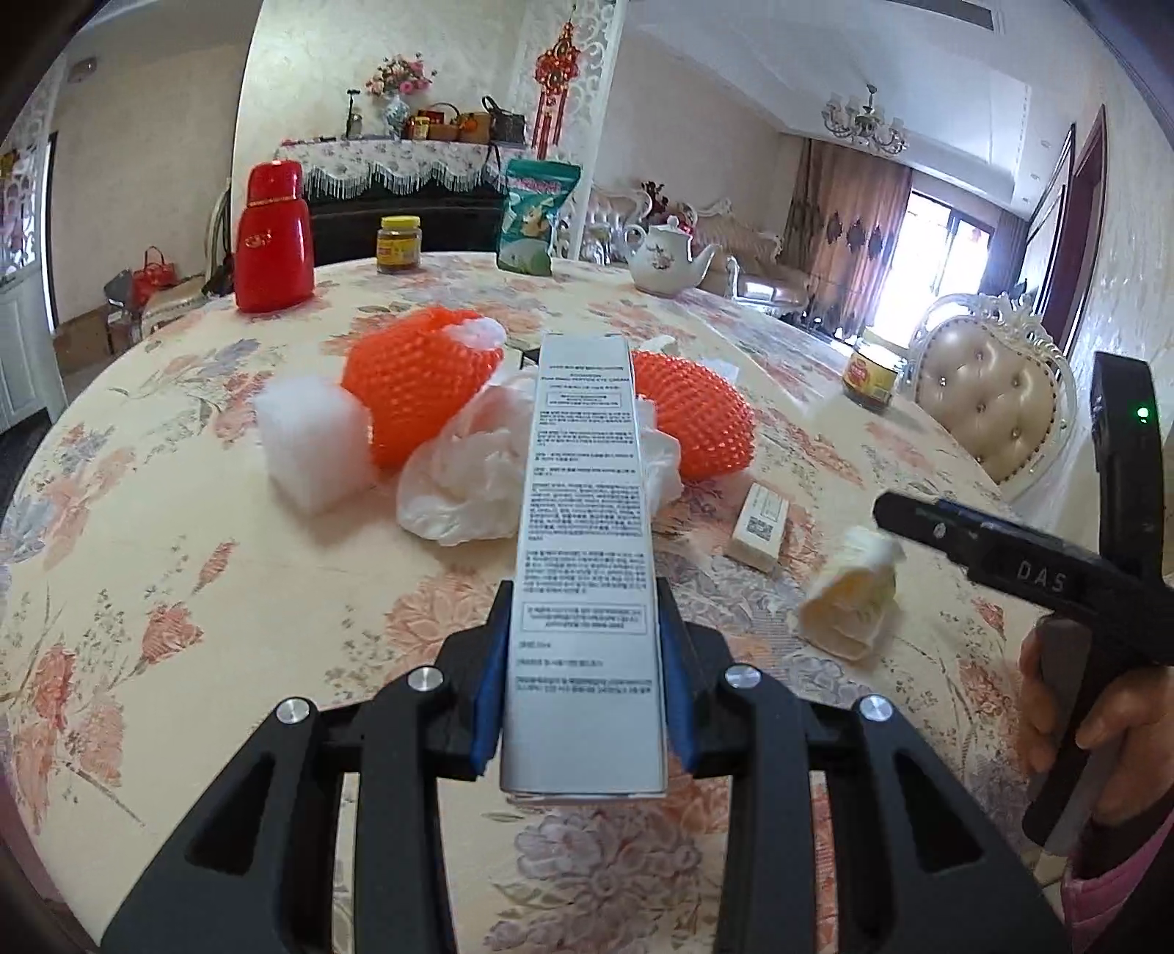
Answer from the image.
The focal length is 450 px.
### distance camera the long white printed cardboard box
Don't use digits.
Twelve centimetres

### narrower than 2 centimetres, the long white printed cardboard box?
No

